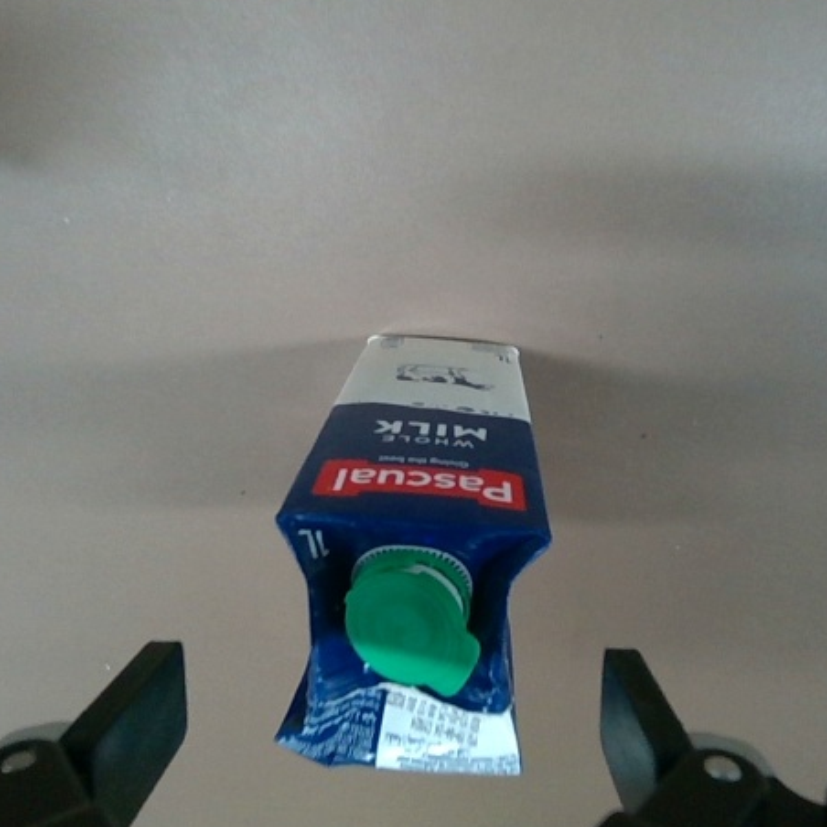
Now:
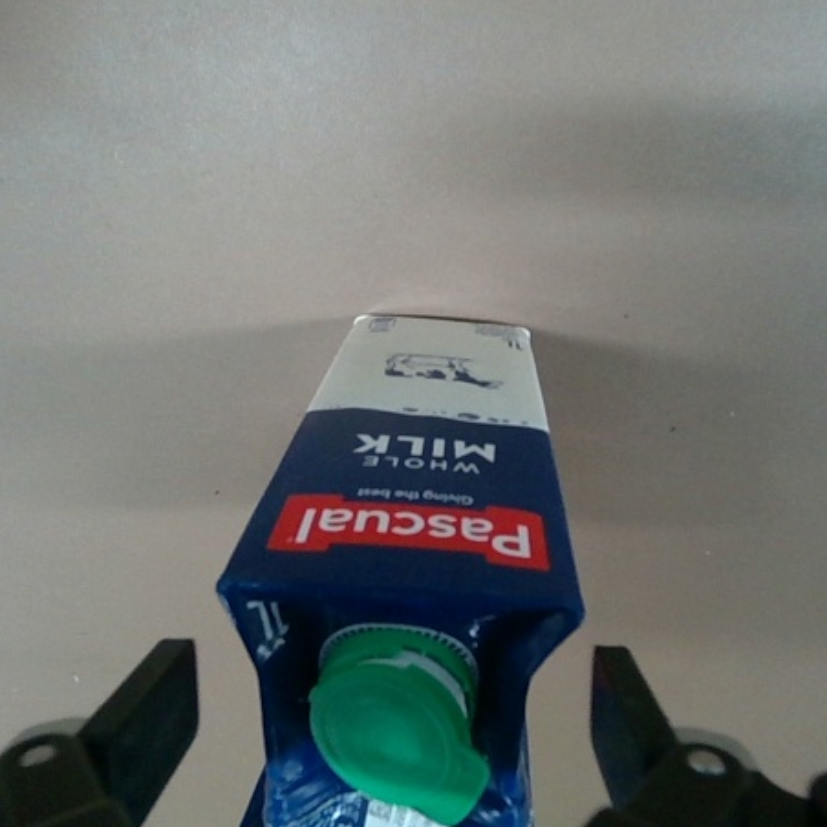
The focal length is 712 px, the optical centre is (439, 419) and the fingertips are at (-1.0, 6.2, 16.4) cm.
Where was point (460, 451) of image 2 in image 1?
[458, 432]
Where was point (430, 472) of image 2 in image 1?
[435, 446]
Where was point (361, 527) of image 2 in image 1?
[383, 481]
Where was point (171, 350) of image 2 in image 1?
[207, 365]
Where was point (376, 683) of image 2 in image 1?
[396, 585]
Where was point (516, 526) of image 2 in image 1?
[502, 481]
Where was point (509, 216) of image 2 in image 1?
[500, 252]
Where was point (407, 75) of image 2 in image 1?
[415, 136]
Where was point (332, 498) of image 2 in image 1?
[359, 462]
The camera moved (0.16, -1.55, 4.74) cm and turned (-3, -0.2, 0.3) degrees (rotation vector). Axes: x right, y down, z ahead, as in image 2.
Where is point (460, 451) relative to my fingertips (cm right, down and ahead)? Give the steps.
In image 1: (458, 432)
Lens distortion: small
Corrected for the turn = (458, 432) rotated by (3, 0.2, -0.3) degrees = (460, 395)
Disparity in y = 395 − 451 = -56 px
Pixels from centre = 395 − 419 = -24 px
Depth = (focal length × move down − pixels from centre × move ahead) ÷ disparity = (712 × (-1.55) − (-24) × 4.74) ÷ (-56) = (-1103.6 − (-113.76)) ÷ (-56) = -989.84 ÷ (-56) = 17.7 cm
Right of the camera = (x − centre x) × depth ÷ focal length = (460 − 439) × 17.7 ÷ 712 = 0.5 cm
Down from the camera = (y − centre y) × depth ÷ focal length = (451 − 419) × 17.7 ÷ 712 = 0.8 cm
From the fingertips = (right, down, depth) − fingertips = (0.5, 0.8, 17.7) − (-1.0, 6.2, 16.4) = (1.5, -5.4, 1.3) cm
Between the fingers? no
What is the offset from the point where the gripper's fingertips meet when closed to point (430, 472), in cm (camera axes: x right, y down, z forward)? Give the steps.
In image 1: (435, 446)
Lens distortion: small
Corrected for the turn = (435, 446) rotated by (3, 0.2, -0.3) degrees = (438, 409)
Disparity in y = 409 − 472 = -63 px
Pixels from centre = 409 − 419 = -10 px
Depth = (focal length × move down − pixels from centre × move ahead) ÷ disparity = (712 × (-1.55) − (-10) × 4.74) ÷ (-63) = (-1103.6 − (-47.4)) ÷ (-63) = -1056.2 ÷ (-63) = 16.8 cm
Right of the camera = (x − centre x) × depth ÷ focal length = (430 − 439) × 16.8 ÷ 712 = -0.2 cm
Down from the camera = (y − centre y) × depth ÷ focal length = (472 − 419) × 16.8 ÷ 712 = 1.3 cm
From the fingertips = (right, down, depth) − fingertips = (-0.2, 1.3, 16.8) − (-1.0, 6.2, 16.4) = (0.8, -4.9, 0.4) cm
Between the fingers? no
